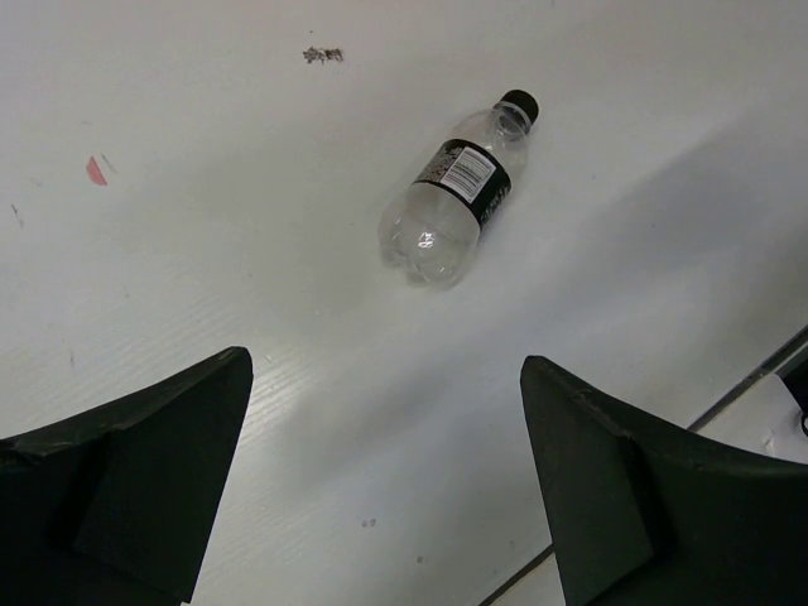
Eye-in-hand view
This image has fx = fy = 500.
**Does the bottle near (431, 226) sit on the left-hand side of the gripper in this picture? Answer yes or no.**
no

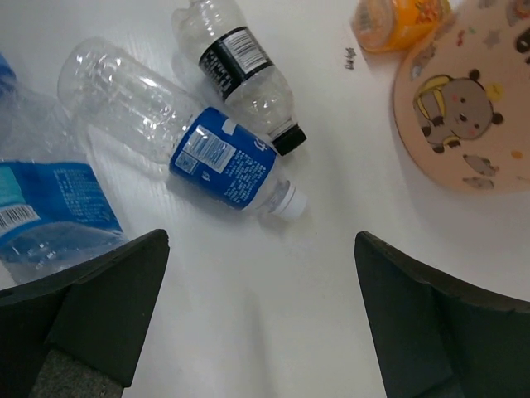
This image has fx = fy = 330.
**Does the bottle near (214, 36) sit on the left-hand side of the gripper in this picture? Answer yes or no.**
yes

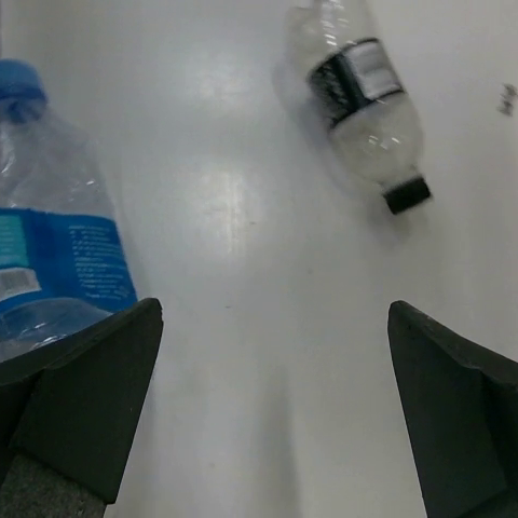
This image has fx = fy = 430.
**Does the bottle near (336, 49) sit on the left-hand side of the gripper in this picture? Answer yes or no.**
no

